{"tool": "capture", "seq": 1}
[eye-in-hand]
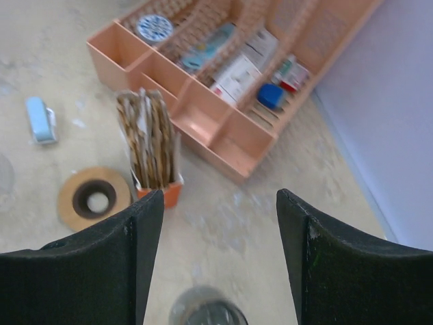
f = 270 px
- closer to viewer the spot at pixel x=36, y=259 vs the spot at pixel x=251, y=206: the spot at pixel x=36, y=259
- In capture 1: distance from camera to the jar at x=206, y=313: 28 cm
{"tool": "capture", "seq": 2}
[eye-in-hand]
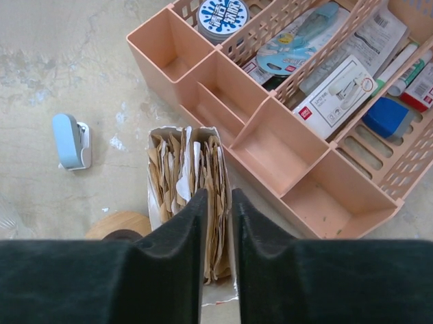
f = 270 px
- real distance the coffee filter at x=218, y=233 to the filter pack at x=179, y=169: 6 cm
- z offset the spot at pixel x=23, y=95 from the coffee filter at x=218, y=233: 16 cm
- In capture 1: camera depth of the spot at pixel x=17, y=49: 49 cm
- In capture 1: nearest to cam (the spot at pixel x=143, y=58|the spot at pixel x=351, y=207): the spot at pixel x=143, y=58
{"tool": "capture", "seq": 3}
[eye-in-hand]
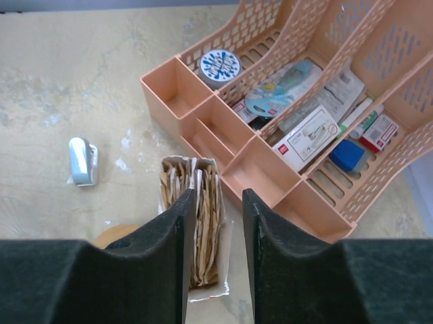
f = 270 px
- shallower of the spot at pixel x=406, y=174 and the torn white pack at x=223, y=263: the torn white pack at x=223, y=263
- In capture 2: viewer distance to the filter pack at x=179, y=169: 21 cm
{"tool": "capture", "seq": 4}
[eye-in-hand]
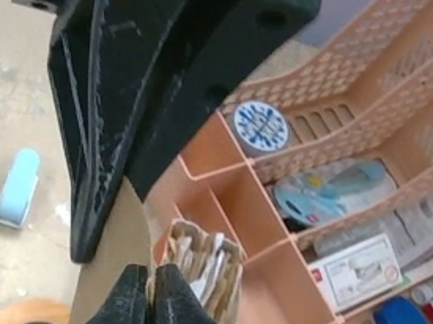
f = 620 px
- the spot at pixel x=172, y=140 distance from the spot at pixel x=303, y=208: 46 cm
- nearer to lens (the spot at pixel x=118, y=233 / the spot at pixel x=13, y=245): the spot at pixel x=118, y=233
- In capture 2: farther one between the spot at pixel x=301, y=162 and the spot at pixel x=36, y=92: the spot at pixel x=36, y=92
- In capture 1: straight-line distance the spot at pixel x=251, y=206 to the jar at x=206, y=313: 21 cm
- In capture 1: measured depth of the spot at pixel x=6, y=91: 46 cm
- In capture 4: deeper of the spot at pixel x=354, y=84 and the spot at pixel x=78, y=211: the spot at pixel x=354, y=84
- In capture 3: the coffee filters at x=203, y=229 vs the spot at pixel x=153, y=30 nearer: the coffee filters at x=203, y=229
